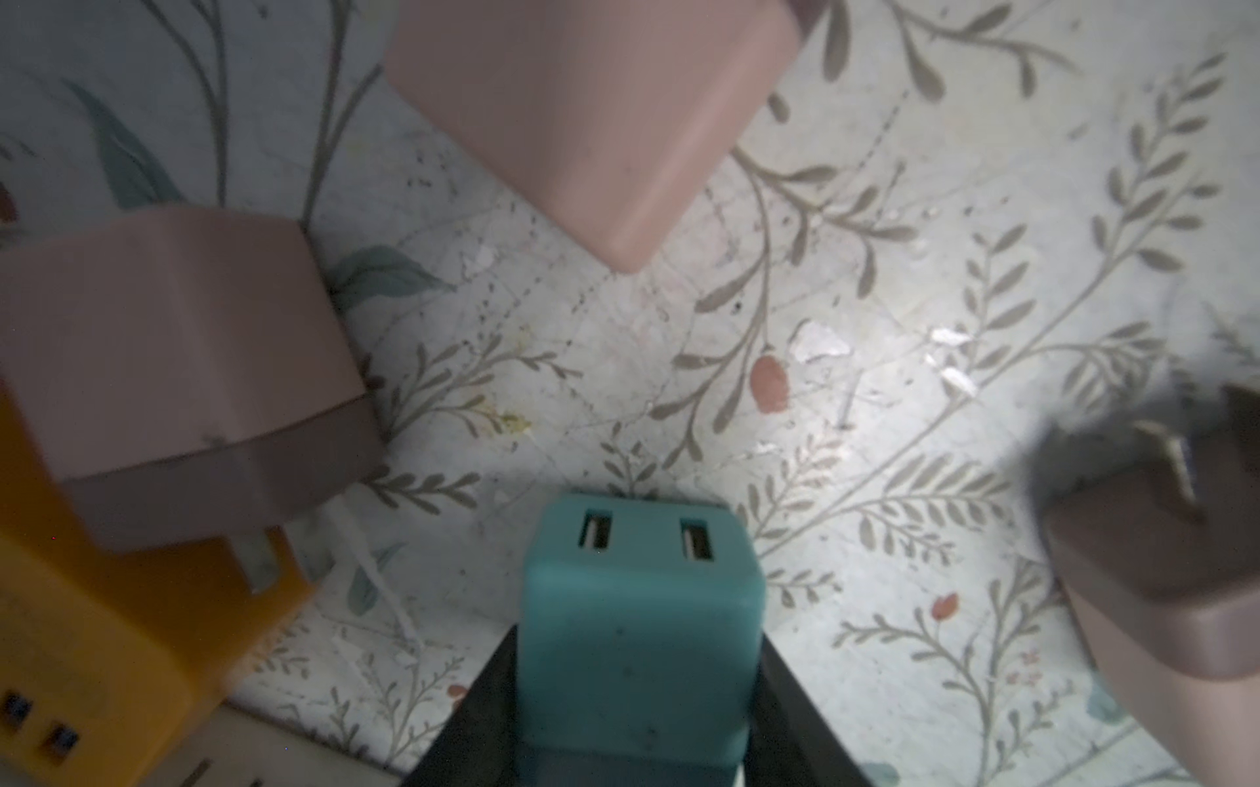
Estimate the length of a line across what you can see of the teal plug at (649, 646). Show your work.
Real span: about 4.0 cm
Edges: (517, 637), (760, 655)
Apparent span = sqrt((760 - 517)^2 + (655 - 637)^2) = 244 px
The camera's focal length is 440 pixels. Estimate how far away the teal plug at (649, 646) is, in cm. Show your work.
Depth = focal length * real span / apparent span = 440 * 4.0 / 244 = 7.2 cm
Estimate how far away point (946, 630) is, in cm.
9.6
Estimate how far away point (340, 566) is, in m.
0.104
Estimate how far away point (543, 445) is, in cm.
9.1
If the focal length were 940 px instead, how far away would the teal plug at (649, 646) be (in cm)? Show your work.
Depth = focal length * real span / apparent span = 940 * 4.0 / 244 = 15.4 cm
